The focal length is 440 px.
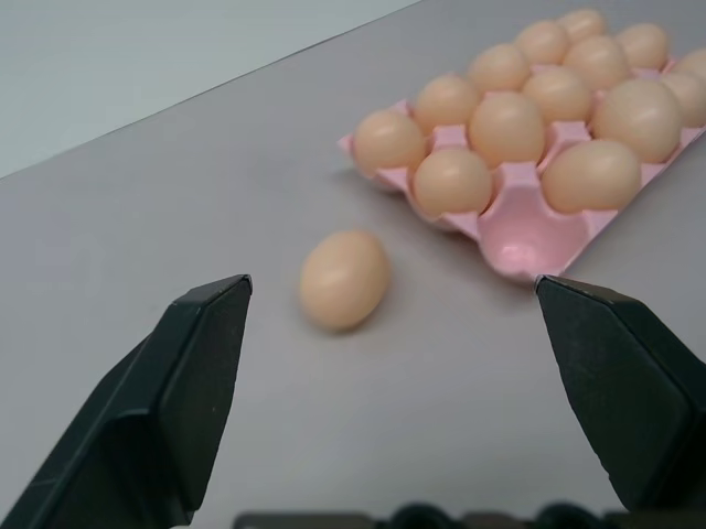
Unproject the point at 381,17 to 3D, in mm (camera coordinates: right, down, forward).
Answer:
(27, -238, 412)

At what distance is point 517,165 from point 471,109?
44mm

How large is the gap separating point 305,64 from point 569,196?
0.249 meters

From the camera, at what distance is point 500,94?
0.225 metres

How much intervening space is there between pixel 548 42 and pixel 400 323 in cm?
21.0

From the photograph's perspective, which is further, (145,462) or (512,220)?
(512,220)

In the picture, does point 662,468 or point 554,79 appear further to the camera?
point 554,79

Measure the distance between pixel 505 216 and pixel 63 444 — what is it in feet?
0.648

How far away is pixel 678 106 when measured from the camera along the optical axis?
8.50 inches

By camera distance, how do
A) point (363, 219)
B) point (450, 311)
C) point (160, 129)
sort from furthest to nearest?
point (160, 129) → point (363, 219) → point (450, 311)

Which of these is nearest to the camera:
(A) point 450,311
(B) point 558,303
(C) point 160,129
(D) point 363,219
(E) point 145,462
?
(E) point 145,462

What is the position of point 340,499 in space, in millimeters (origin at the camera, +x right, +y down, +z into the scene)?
(-4, 81, 150)

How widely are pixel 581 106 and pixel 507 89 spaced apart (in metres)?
0.042

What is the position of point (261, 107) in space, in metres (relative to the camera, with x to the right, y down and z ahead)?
(-0.066, -0.116, 0.316)

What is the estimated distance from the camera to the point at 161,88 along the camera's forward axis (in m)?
0.338

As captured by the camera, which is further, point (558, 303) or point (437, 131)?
point (437, 131)

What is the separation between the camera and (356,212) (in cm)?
24.4

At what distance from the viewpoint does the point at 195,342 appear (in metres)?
0.068

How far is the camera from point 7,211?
0.254 m

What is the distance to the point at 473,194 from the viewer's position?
0.199 meters

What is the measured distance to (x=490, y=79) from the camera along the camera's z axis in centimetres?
25.3

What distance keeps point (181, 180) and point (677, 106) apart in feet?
0.895

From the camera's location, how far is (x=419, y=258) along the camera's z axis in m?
0.222
